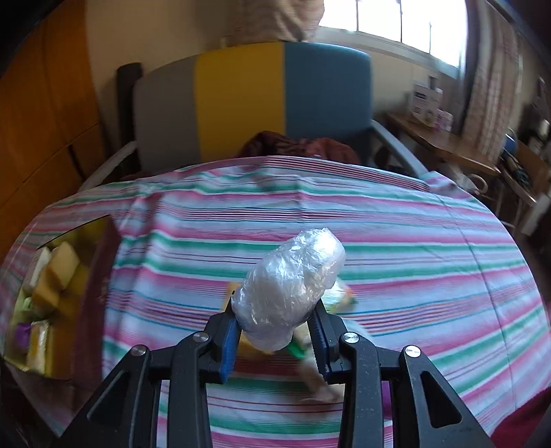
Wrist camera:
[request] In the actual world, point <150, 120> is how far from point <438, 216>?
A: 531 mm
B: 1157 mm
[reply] B
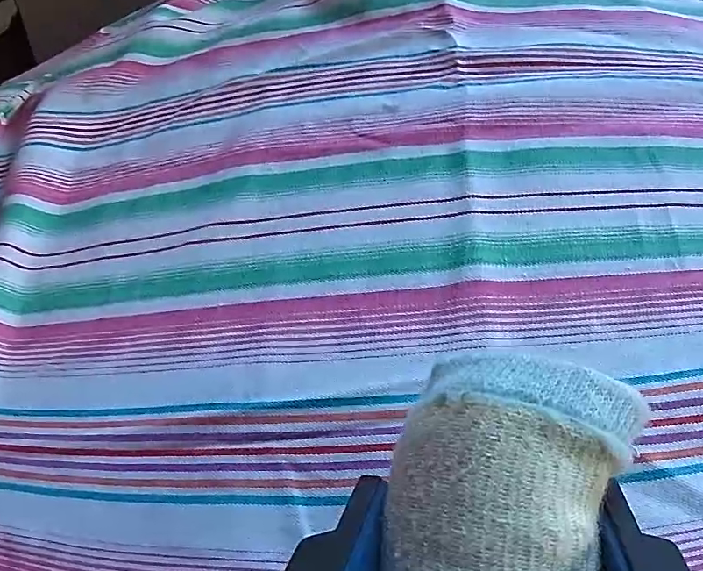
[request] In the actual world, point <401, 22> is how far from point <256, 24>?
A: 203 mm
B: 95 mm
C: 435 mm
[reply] B
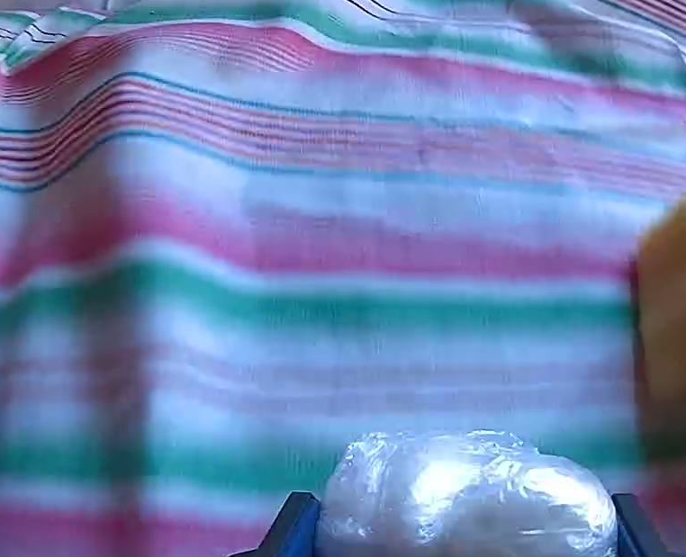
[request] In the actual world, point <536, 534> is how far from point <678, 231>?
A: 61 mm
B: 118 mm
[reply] B
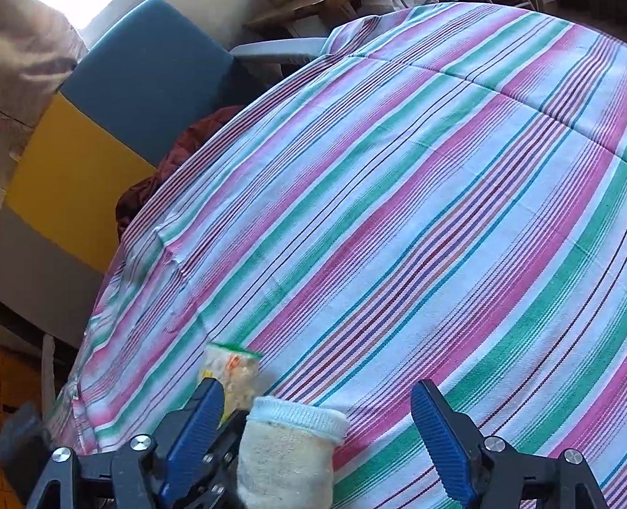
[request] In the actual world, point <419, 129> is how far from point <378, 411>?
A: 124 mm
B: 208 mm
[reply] B
